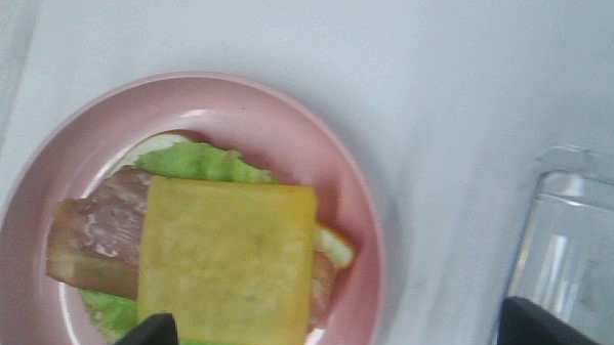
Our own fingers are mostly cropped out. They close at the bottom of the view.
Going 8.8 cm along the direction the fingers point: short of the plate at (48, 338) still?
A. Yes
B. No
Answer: A
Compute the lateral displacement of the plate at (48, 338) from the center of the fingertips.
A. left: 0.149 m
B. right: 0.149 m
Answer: A
